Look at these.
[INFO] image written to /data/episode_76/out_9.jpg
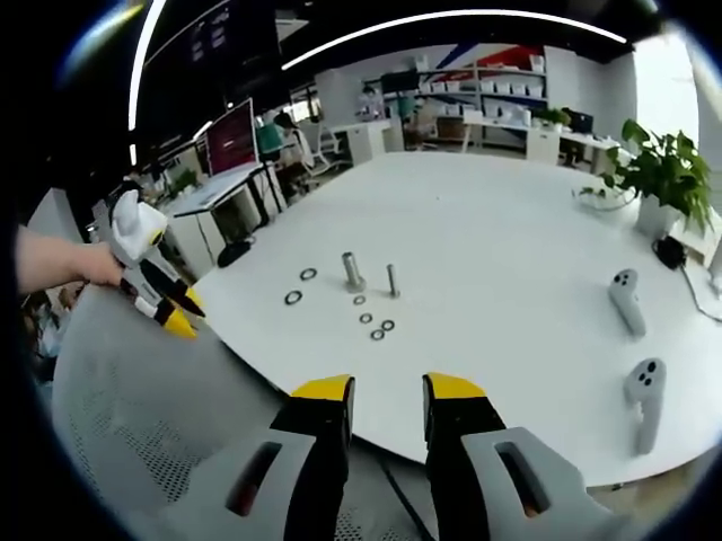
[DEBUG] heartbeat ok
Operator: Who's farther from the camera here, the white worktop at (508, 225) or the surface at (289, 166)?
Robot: the surface at (289, 166)
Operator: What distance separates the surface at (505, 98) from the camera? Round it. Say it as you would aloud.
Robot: eleven feet
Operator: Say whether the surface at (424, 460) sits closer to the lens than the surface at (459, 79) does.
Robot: yes
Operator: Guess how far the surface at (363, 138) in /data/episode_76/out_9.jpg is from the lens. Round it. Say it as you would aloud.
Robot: ten feet
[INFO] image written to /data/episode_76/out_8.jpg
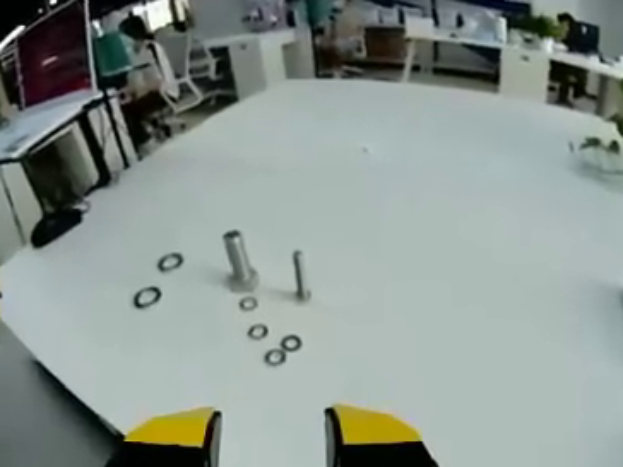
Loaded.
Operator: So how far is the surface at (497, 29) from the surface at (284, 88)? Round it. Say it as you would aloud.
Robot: eight feet
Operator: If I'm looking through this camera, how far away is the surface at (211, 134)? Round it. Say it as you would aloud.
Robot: three feet
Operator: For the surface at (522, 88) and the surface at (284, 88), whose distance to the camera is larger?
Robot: the surface at (522, 88)
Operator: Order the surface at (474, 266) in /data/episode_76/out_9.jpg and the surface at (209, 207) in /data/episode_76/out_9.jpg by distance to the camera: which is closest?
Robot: the surface at (474, 266) in /data/episode_76/out_9.jpg
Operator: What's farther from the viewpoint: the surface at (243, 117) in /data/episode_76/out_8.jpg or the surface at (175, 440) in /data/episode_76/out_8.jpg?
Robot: the surface at (243, 117) in /data/episode_76/out_8.jpg
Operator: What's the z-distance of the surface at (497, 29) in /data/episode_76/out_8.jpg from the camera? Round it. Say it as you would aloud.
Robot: eight feet
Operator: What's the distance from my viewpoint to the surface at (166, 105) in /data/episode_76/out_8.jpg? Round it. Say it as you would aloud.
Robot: nine feet
